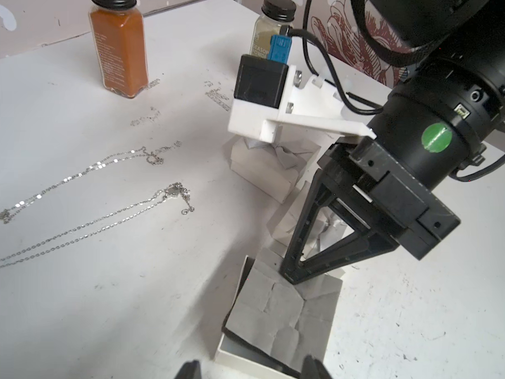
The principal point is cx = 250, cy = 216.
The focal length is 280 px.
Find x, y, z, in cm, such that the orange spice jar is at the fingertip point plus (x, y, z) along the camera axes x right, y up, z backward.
(-14.2, 22.1, -20.4)
